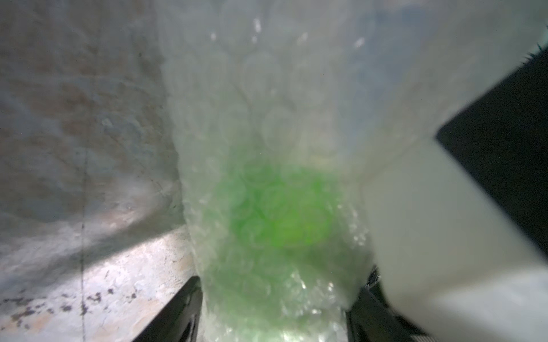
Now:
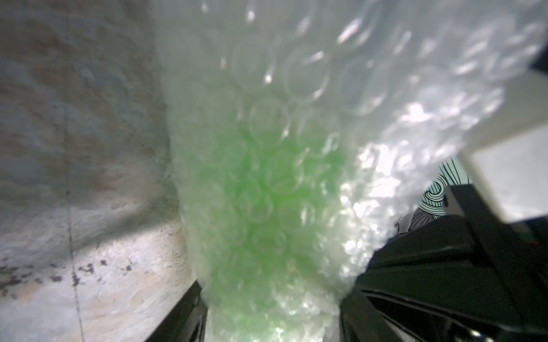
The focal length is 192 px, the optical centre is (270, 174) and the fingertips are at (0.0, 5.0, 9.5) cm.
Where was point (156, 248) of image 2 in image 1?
[160, 275]
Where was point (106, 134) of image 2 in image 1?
[120, 172]
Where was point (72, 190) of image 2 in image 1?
[87, 224]
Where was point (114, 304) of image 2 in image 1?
[118, 332]
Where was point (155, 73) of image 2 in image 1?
[165, 117]
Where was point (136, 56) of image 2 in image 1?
[149, 105]
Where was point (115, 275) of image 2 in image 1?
[120, 303]
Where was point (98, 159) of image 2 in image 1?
[111, 195]
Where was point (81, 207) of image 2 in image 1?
[93, 240]
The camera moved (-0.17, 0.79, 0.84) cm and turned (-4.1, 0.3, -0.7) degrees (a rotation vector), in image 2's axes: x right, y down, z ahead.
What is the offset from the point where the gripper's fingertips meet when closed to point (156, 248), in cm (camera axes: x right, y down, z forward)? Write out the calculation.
Match in image 1: (160, 275)
Lens distortion: small
Without the rotation = (160, 275) rotated by (4.1, -0.3, 0.7) degrees = (161, 257)
Disparity in y = 257 - 248 = 9 px, too small to triangulate
Depth by eye ~ 10.9 cm
Right of the camera ~ -6.5 cm
Down from the camera ~ 3.9 cm
Offset = (right, down, depth) - fingertips = (-6.5, 3.9, 10.9) - (0.0, 5.0, 9.5) = (-6.5, -1.1, 1.4) cm
If I closed now, would that point be between the fingertips? no
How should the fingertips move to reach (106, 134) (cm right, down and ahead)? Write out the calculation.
Match in image 1: (120, 172)
Lens distortion: small
Without the rotation = (120, 172) rotated by (4.1, -0.3, 0.7) degrees = (118, 156)
Disparity in y = 156 - 134 = 22 px
Pixels from centre = 156 - 174 = -18 px
Depth = (focal length * move down - pixels from centre * move ahead) / disparity = (192 * 0.79 - (-18) * 0.84) / 22 = (151.68 - (-15.12)) / 22 = 166.8 / 22 = 7.6 cm
Right of the camera = (x - centre x) * depth / focal length = (106 - 270) * 7.6 / 192 = -6.5 cm
Down from the camera = (y - centre y) * depth / focal length = (134 - 174) * 7.6 / 192 = -1.6 cm
Offset = (right, down, depth) - fingertips = (-6.5, -1.6, 7.6) - (0.0, 5.0, 9.5) = (-6.5, -6.6, -1.9) cm
If I closed now, would that point be between the fingertips? no
